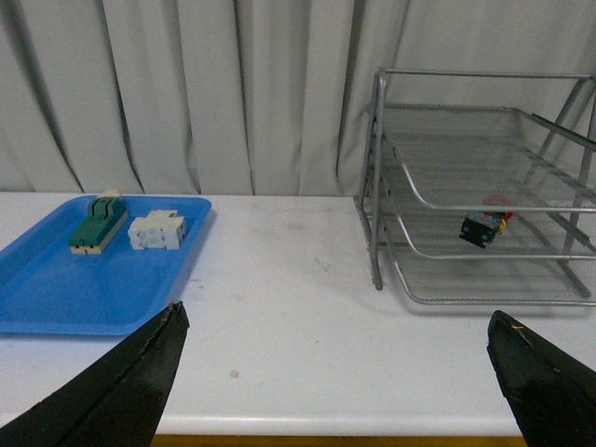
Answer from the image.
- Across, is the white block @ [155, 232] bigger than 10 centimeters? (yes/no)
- no
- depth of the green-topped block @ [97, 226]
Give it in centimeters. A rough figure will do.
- The depth is 58 centimeters.
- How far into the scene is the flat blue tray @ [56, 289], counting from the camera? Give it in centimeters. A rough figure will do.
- It's 50 centimeters away.
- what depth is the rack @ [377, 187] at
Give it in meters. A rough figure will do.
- 0.51 meters or so.
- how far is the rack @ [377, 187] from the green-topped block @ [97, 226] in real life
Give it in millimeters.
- About 434 millimeters.
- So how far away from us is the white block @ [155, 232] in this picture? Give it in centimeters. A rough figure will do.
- Somewhere near 57 centimeters.
